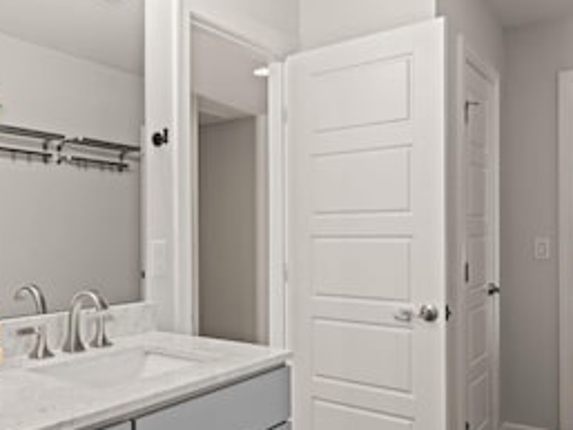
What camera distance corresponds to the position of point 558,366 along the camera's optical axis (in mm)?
3596

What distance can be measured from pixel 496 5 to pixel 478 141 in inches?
30.2

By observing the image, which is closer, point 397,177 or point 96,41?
point 96,41

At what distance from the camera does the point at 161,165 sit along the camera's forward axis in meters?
2.12

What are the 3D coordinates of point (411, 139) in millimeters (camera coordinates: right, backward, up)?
(467, -2540, 291)

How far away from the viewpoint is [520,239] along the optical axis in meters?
3.74

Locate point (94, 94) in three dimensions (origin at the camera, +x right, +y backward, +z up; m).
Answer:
(-0.62, -1.94, 0.38)

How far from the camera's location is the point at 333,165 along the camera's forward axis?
8.97ft

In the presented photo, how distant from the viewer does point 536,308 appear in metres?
3.67

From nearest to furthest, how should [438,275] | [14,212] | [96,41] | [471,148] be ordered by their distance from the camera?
[14,212] < [96,41] < [438,275] < [471,148]

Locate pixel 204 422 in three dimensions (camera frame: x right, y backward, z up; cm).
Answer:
(-20, -145, -50)

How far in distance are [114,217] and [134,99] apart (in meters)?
0.41

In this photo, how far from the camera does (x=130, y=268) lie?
6.67 ft

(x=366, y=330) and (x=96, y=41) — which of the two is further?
(x=366, y=330)

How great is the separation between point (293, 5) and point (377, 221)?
1.12m

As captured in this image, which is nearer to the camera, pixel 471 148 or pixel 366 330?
pixel 366 330

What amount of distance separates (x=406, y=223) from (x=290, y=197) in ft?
1.82

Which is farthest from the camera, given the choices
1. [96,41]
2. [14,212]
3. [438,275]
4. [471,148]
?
[471,148]

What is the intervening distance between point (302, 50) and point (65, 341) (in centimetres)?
181

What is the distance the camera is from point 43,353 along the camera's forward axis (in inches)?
65.3

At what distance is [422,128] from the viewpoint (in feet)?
8.25

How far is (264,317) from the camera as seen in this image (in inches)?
140

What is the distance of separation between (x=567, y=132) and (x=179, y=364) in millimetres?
2737
